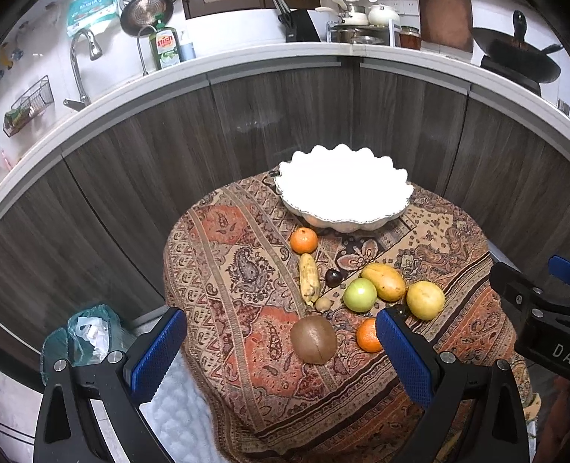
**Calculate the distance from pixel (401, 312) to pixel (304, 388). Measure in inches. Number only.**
6.6

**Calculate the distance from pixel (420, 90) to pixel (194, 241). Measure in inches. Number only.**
25.4

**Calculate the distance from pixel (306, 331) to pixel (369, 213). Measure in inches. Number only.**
11.6

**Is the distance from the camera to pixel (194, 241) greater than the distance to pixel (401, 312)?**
Yes.

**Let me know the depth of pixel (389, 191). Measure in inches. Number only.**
18.4

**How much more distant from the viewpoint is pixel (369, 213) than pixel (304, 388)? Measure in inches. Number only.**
8.4

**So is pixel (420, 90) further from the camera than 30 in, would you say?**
No.

